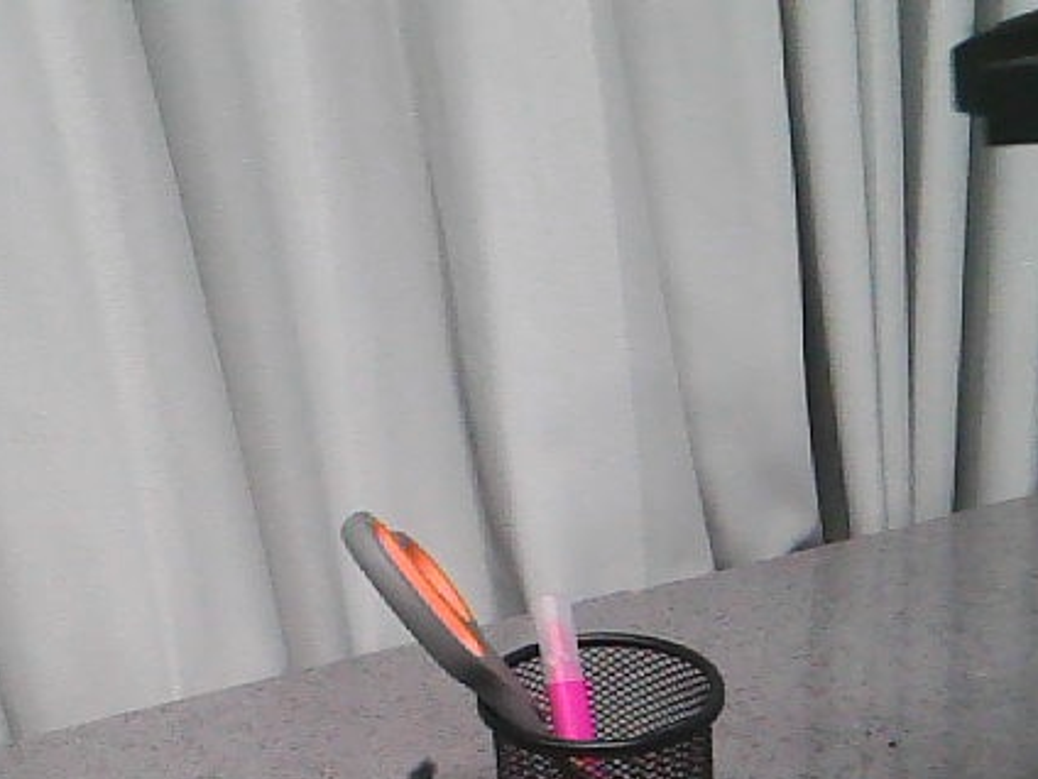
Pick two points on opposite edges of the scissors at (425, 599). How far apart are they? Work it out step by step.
Real size ~ 9.9 cm
Endpoints: (355, 512), (533, 733)
Size in pixels = sqrt((533 - 355)**2 + (733 - 512)**2) = 284 px
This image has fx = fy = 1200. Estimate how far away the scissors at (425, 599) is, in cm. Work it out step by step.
Distance = focal length * real size / size in pixels = 1200 * 9.9 / 284 = 41.8 cm
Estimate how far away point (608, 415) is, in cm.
71.3
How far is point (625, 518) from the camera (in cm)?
73.9
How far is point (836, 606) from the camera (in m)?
0.700
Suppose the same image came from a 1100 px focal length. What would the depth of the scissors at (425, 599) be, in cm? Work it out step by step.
Distance = focal length * real size / size in pixels = 1100 * 9.9 / 284 = 38.3 cm
